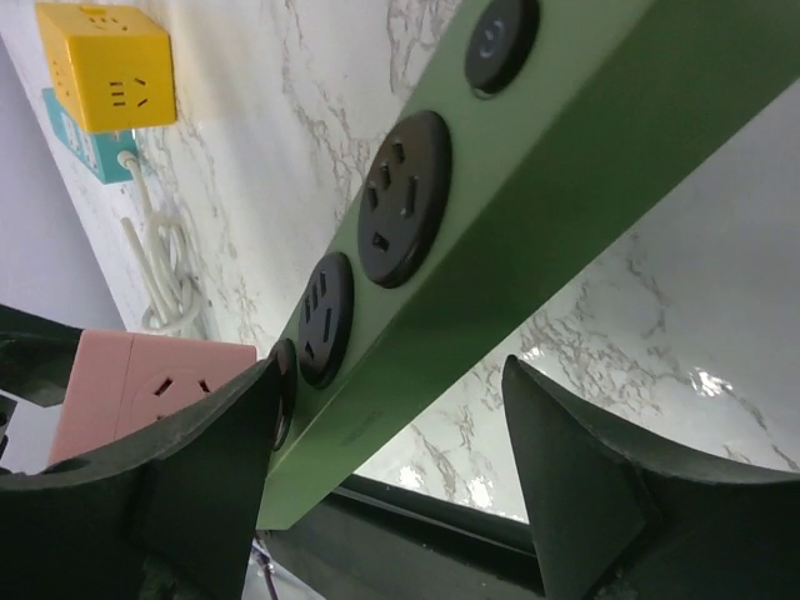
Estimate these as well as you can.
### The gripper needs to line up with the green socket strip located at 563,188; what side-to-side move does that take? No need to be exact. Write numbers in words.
One inch to the right

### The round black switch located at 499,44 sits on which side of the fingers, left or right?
Right

